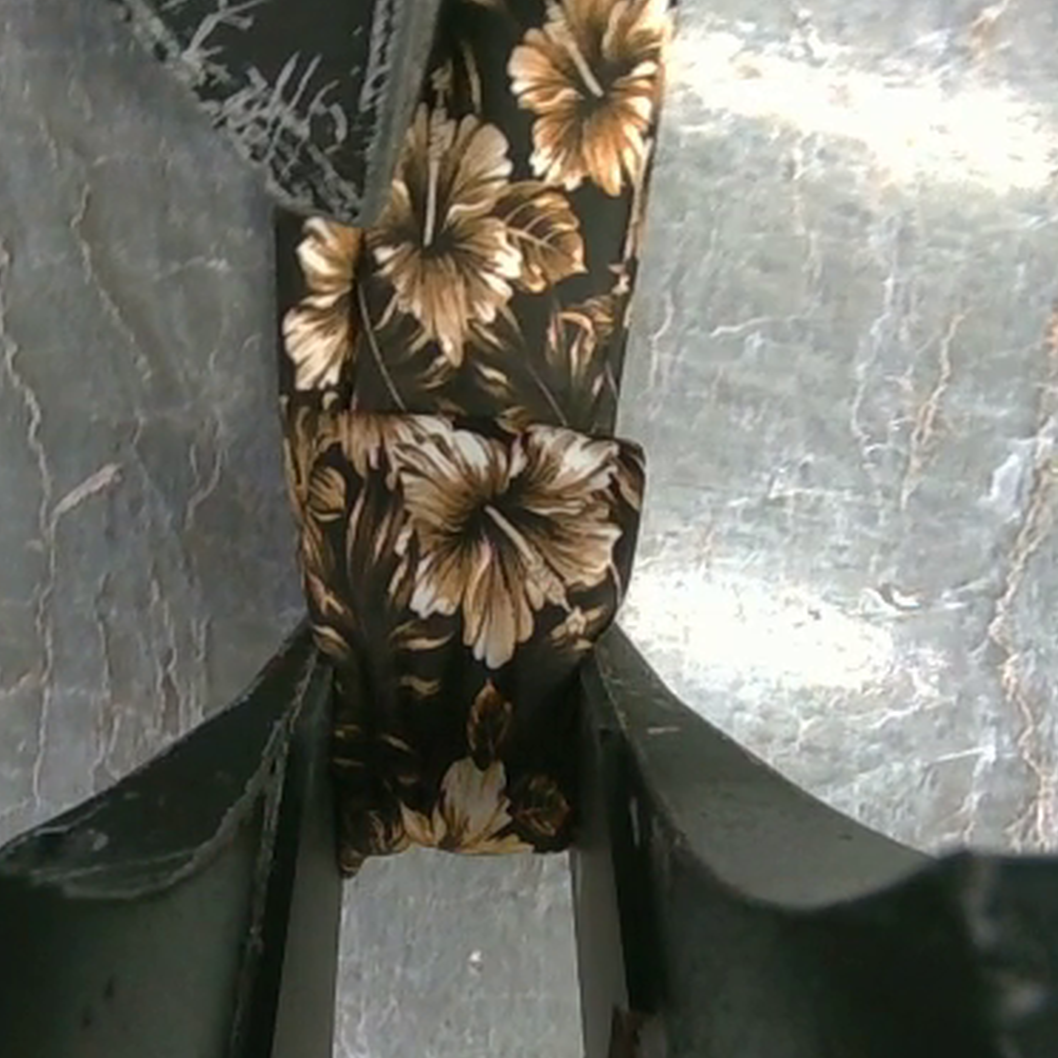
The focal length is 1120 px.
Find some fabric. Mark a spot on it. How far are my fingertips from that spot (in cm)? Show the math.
Where the fingertips would meet: pixel (464, 633), depth ≈ 14.9 cm
Fabric: pixel (450, 334), depth ≈ 14.2 cm
Ahead = object depth - fingertip depth = 14.2 - 14.9 = -0.7 cm
Right of the fingertips ≈ -0.2 cm
Down from the fingertips ≈ -3.9 cm
Total distance = sqrt(ahead^2 + right^2 + down^2) = sqrt((-0.7)^2 + (-0.2)^2 + (-3.9)^2) = 4.0 cm
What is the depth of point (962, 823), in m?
0.168
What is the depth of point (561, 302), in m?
0.142
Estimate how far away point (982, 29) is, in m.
0.141
